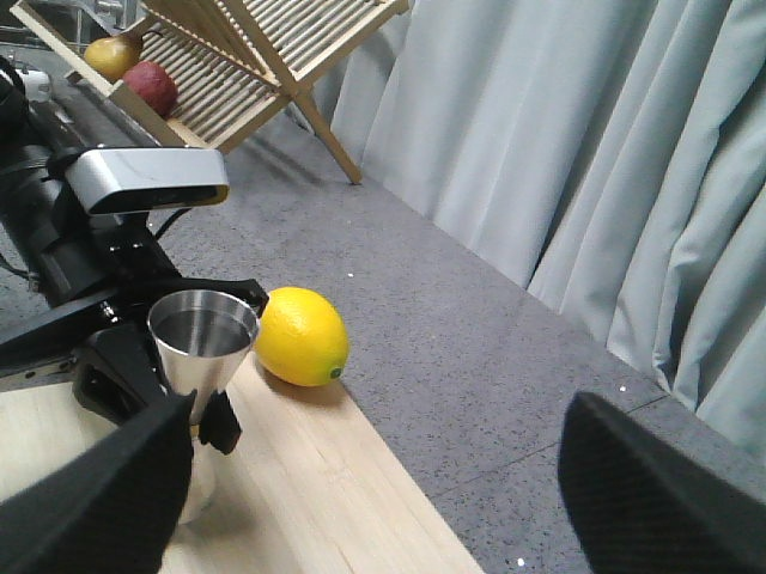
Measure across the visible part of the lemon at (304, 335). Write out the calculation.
Actual span ≈ 6.9 cm
Edge pixels: (289, 382), (319, 292)
Span in the image = √((319 - 289)² + (382 - 292)²) = 95 px
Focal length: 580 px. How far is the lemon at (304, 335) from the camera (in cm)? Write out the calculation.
Distance = focal length · actual span / span in the image = 580 · 6.9 / 95 = 42.1 cm
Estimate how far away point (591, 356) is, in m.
0.627
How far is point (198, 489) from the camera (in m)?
0.313
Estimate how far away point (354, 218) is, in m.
0.792
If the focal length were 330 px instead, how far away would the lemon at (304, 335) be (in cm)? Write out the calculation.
Distance = focal length · actual span / span in the image = 330 · 6.9 / 95 = 24.0 cm
